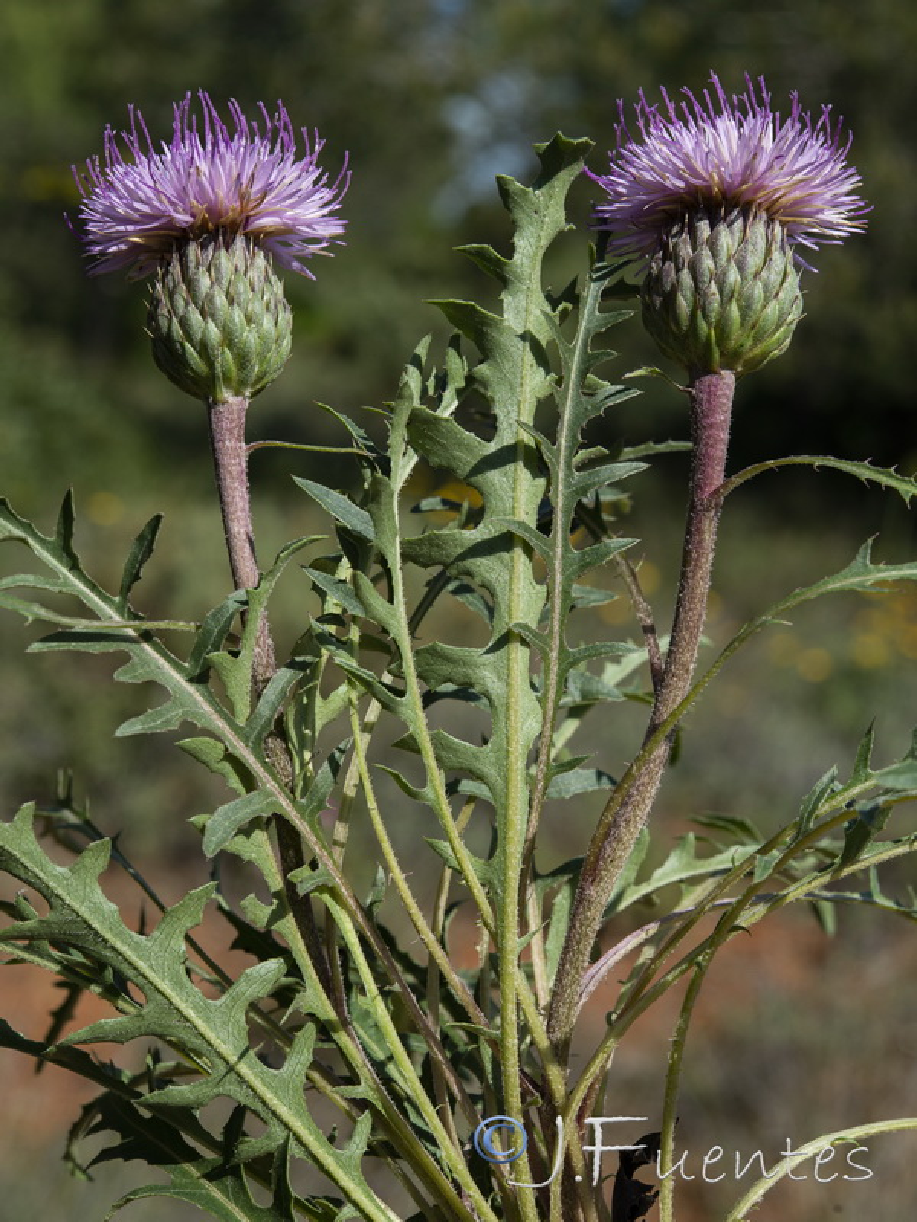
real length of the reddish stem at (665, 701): 0.113 m
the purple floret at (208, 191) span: 0.047 m
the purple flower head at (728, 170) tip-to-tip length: 0.045 m
